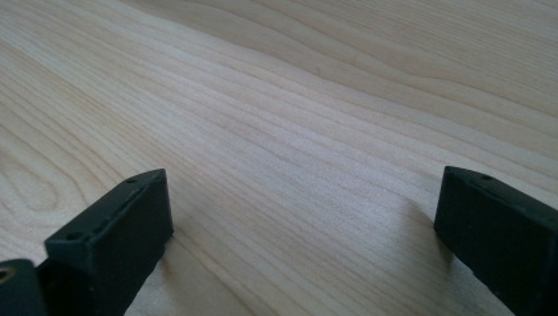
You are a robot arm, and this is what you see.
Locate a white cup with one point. not in frame
